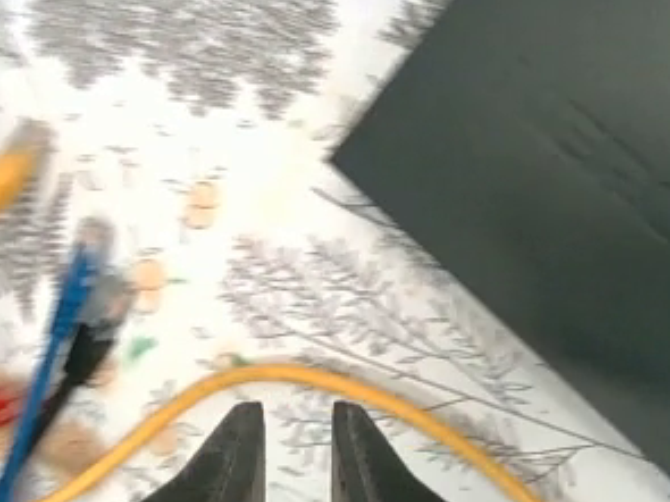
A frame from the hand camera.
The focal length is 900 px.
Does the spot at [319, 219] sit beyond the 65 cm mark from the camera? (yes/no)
no

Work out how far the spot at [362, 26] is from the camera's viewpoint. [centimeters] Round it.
28 cm

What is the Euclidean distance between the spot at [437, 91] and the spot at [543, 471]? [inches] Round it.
5 in

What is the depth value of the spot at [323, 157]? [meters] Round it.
0.29 m

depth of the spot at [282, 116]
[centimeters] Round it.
29 cm

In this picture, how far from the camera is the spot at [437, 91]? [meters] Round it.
0.25 m

